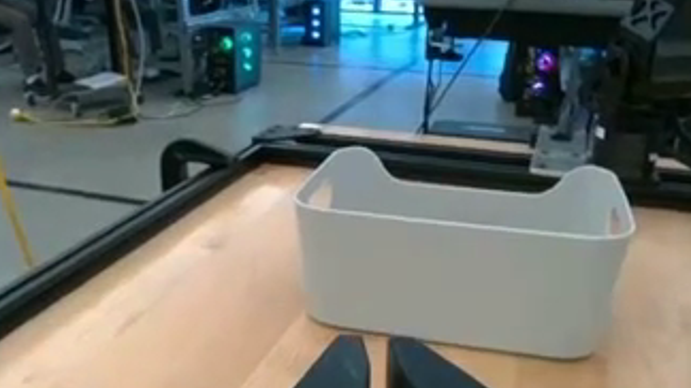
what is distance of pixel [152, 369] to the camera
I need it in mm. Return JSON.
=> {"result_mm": 384}
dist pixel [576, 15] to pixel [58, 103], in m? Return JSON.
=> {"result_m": 3.788}
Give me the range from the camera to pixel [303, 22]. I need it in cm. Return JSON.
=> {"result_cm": 491.8}
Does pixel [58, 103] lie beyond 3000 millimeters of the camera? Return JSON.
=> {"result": true}
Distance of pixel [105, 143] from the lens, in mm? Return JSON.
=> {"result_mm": 3727}
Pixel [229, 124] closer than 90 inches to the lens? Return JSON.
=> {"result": false}
